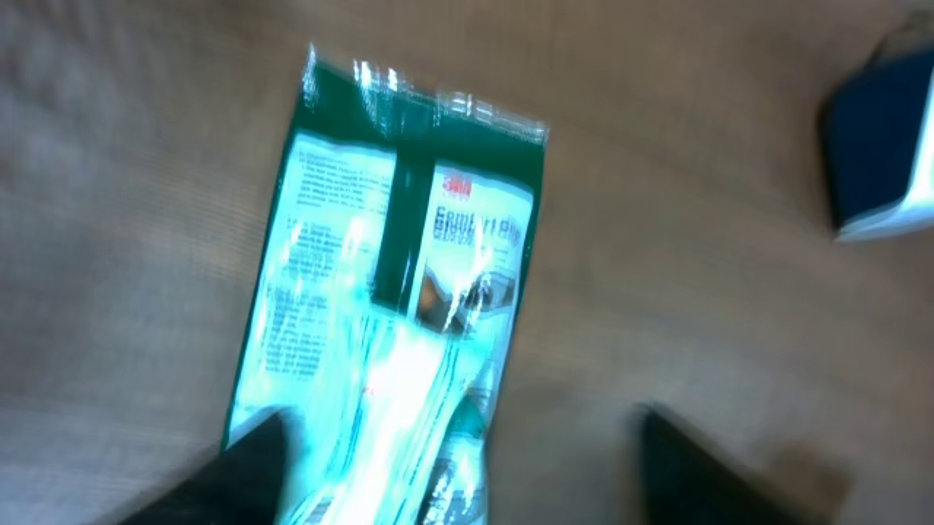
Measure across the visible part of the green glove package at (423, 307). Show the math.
Actual span ≈ 12.8 cm
Edge pixels: (259, 280), (513, 323)
Span in pixels = √((513 - 259)² + (323 - 280)²) = 258 px
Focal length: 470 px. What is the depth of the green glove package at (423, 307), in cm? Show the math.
Depth = focal length · actual span / span in pixels = 470 · 12.8 / 258 = 23.3 cm
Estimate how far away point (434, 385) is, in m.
0.233
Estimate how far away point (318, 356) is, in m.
0.220
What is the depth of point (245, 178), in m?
0.233
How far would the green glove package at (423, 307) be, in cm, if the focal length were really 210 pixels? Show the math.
Depth = focal length · actual span / span in pixels = 210 · 12.8 / 258 = 10.4 cm
